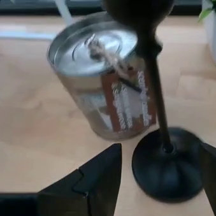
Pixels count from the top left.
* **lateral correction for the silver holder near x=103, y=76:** Left
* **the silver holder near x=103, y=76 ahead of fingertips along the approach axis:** 42 mm
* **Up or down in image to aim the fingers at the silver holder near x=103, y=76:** Up
